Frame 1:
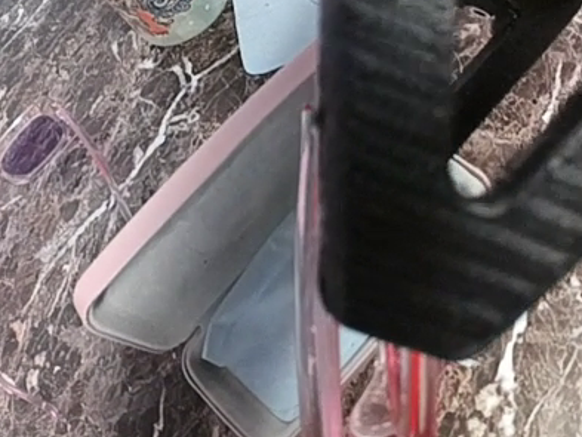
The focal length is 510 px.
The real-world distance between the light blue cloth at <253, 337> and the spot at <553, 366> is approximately 138 mm.
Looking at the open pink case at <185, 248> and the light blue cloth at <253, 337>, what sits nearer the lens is the open pink case.
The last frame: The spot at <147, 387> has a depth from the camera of 253 mm.
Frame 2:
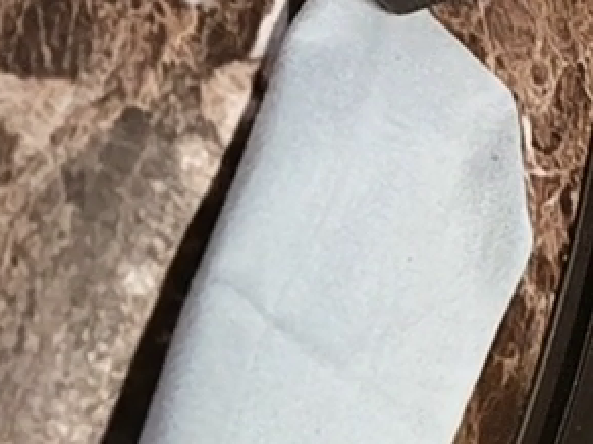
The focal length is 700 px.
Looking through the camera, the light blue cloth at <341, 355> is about 120 mm away.
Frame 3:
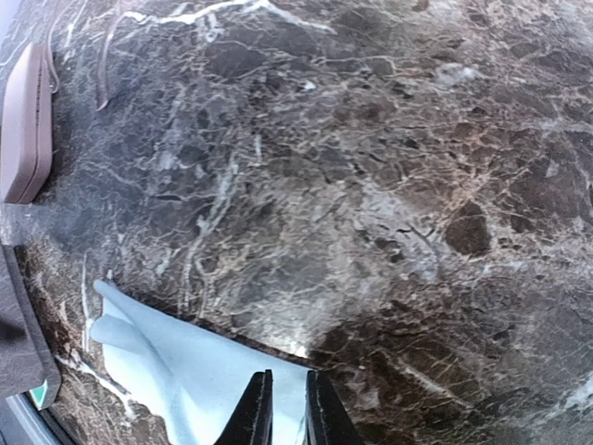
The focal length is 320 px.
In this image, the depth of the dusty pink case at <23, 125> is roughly 186 mm.
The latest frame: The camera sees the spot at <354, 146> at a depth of 108 mm.
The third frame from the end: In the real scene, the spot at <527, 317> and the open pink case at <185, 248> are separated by 151 mm, point to point.
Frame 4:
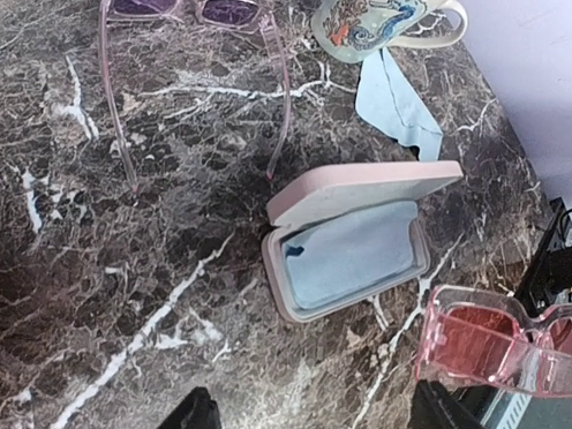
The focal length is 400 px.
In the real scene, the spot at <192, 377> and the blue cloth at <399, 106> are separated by 347 mm, point to point.
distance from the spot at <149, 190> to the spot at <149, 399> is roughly 133 mm
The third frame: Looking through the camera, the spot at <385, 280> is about 102 mm away.
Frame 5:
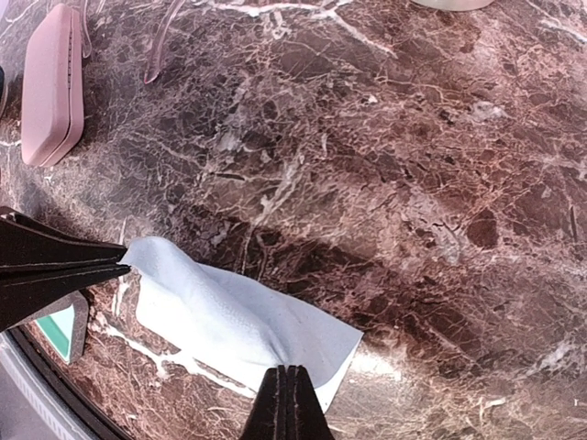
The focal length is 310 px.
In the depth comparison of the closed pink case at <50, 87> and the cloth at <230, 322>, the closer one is the cloth.
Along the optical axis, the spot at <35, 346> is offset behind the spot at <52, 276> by 154 mm.
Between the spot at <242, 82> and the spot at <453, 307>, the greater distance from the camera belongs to the spot at <242, 82>.
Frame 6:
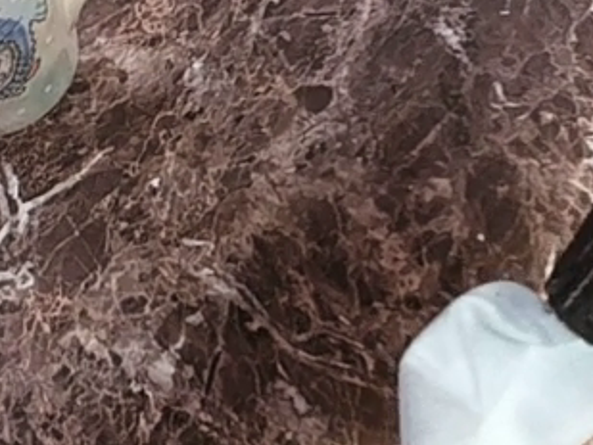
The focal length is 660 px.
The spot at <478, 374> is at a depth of 135 mm.
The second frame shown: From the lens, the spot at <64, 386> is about 93 mm away.
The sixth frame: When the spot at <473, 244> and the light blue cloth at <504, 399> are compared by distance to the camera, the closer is the light blue cloth at <504, 399>.
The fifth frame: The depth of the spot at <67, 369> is 229 mm.
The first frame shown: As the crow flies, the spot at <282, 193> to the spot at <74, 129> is 201 mm.
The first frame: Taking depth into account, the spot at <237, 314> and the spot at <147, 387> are 74 mm apart.
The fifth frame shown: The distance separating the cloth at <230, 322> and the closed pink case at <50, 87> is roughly 235 mm.
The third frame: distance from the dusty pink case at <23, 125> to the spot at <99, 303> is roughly 161 mm
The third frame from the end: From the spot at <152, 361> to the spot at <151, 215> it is 93 mm.
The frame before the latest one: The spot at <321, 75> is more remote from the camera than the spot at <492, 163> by 27 mm.
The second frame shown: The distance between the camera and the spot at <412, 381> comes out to 130 mm.
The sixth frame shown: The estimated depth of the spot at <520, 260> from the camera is 264 mm.
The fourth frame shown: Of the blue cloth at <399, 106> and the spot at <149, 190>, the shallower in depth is the spot at <149, 190>.
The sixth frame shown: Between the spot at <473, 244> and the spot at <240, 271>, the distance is 96 mm.
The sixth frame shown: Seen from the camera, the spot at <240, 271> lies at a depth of 257 mm.
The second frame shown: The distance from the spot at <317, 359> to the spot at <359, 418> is 15 mm.
